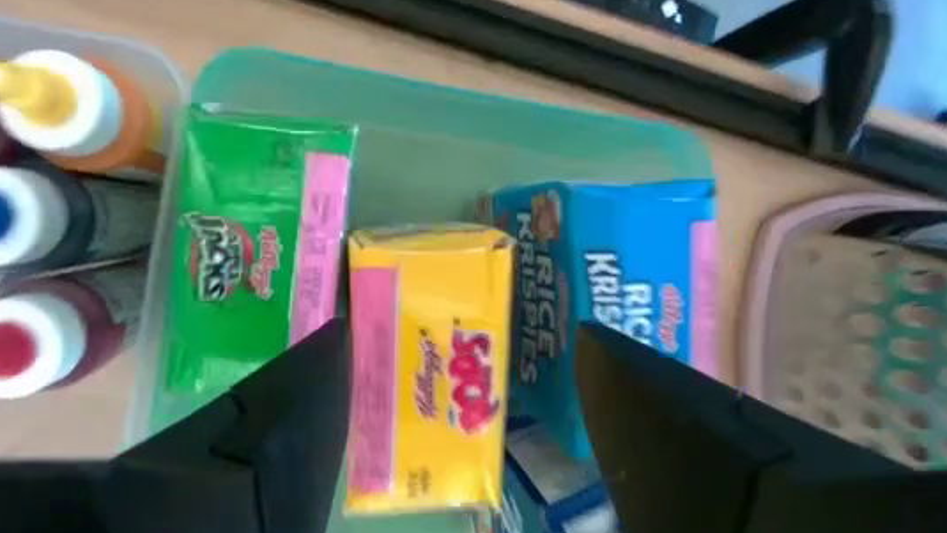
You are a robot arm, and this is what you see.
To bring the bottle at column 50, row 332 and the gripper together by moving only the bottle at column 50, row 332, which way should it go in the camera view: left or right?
Right
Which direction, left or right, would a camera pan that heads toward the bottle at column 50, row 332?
Left
